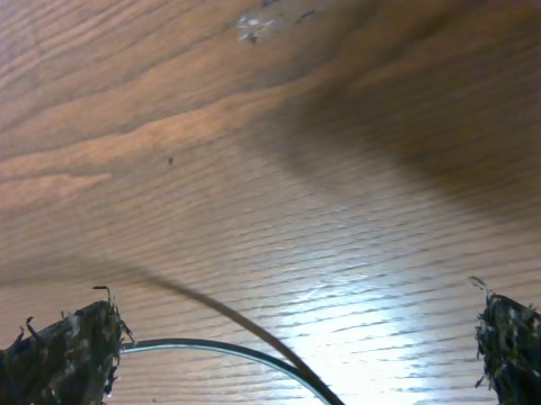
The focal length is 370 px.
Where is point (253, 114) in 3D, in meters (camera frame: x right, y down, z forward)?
(-0.008, -0.042, 0.175)

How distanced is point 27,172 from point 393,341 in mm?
235

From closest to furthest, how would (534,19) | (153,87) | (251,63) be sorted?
1. (534,19)
2. (251,63)
3. (153,87)

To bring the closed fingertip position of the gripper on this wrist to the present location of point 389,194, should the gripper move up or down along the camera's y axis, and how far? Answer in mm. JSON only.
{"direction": "up", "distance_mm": 38}

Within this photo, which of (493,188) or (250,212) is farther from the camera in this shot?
(250,212)

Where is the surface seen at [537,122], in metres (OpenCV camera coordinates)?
(0.101, -0.031, 0.132)

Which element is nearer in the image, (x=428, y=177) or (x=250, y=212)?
(x=428, y=177)

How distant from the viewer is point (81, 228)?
223mm

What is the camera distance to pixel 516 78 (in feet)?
0.436

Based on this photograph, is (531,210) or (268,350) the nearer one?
(531,210)

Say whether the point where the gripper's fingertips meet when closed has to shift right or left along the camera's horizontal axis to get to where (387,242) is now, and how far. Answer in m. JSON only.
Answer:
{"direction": "right", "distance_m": 0.046}

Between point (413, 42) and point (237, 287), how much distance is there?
0.454 feet

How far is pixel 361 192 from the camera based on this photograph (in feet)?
0.522

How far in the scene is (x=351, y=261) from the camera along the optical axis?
16.3 cm

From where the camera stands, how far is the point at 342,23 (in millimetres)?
156

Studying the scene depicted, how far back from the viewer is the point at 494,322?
0.266ft

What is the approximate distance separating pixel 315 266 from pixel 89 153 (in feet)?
0.476

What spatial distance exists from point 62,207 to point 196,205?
0.311 ft

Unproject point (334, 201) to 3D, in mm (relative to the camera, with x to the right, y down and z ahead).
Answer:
(29, 0, 164)

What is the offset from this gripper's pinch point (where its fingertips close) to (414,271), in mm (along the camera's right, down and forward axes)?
(57, -5, 58)

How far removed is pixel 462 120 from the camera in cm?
14.1

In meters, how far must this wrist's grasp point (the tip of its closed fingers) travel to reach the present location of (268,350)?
0.097

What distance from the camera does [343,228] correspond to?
0.536ft

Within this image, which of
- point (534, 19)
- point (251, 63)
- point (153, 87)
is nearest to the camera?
point (534, 19)

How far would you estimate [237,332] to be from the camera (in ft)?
0.620

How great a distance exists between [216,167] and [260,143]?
0.026 meters

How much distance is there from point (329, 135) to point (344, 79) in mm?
25
